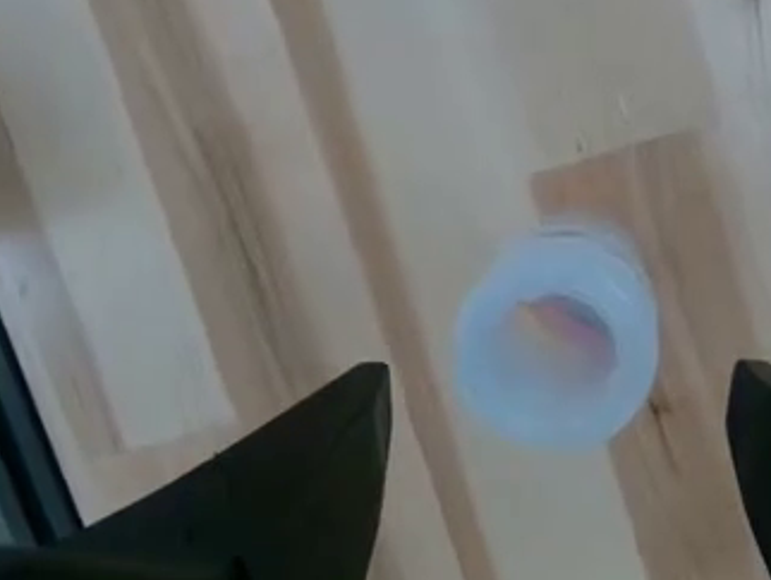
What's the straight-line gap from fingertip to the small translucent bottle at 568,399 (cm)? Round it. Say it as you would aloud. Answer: one centimetre
